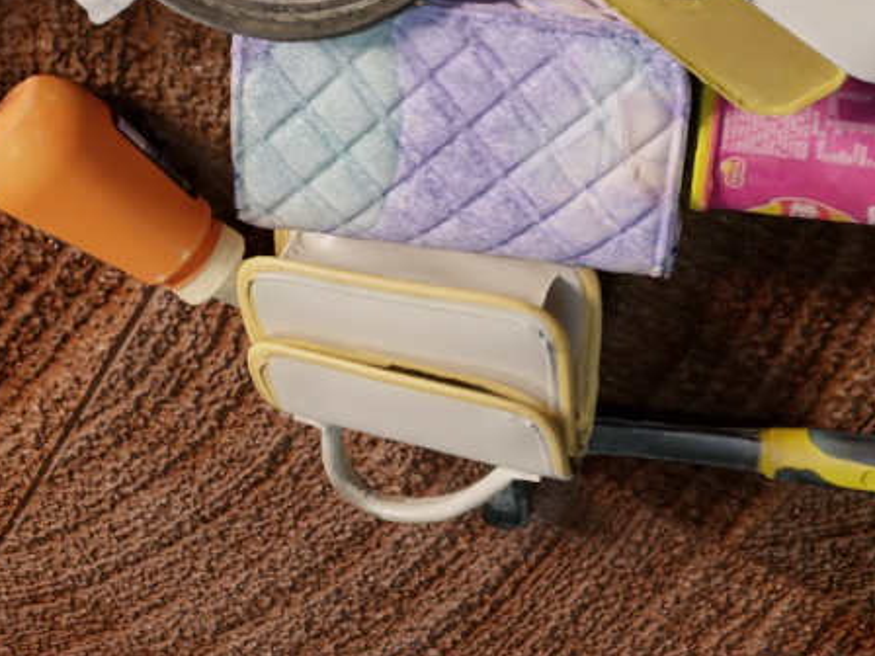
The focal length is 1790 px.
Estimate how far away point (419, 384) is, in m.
0.814
